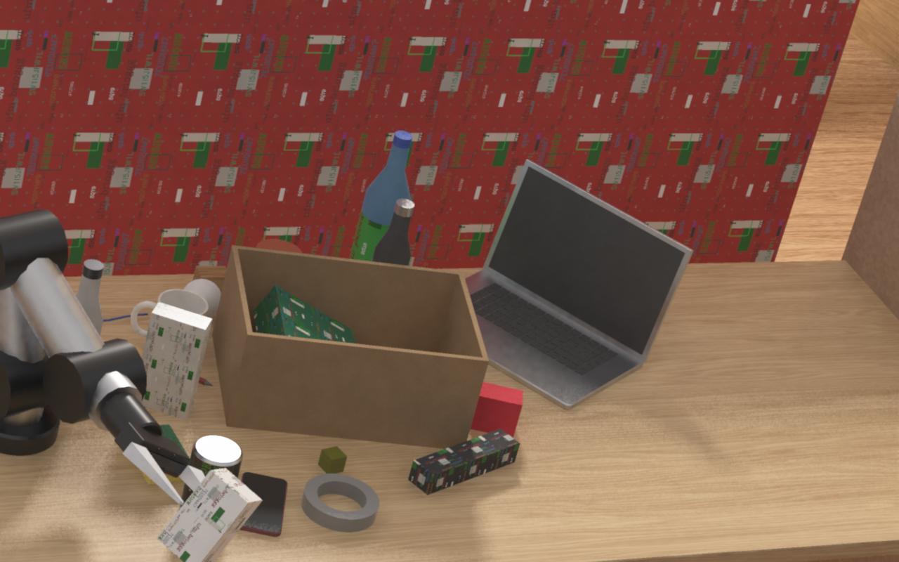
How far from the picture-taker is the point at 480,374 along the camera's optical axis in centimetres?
467.4

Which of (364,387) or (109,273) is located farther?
(109,273)

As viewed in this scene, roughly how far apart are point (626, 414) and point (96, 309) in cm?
92.9

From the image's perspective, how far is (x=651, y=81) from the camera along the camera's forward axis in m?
5.473

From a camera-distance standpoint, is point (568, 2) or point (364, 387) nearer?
point (364, 387)

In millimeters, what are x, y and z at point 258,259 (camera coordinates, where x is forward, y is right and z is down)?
(4798, -304, -34)

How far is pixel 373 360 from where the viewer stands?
182.27 inches

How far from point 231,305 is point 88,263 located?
0.963ft

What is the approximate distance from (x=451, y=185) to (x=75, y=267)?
0.701 meters

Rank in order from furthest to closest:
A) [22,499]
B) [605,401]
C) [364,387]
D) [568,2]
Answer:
[568,2] → [605,401] → [364,387] → [22,499]

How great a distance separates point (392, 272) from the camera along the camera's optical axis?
4850 mm

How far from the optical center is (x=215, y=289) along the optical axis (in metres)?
4.874

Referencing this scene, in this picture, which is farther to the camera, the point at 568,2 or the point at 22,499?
the point at 568,2

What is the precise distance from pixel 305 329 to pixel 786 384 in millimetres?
901

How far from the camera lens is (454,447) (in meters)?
4.679

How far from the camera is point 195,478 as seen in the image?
14.061ft

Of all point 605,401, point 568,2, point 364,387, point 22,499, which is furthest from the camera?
point 568,2

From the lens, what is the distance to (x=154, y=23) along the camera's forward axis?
4.994m

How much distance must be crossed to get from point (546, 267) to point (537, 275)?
2.2 centimetres

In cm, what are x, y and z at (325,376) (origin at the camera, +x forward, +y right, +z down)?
(463.1, -19.0, 14.6)

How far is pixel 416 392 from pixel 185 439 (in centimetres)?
36.5

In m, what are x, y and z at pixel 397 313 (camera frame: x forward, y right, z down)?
(4.893, -0.083, 0.053)

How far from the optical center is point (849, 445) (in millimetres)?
5025
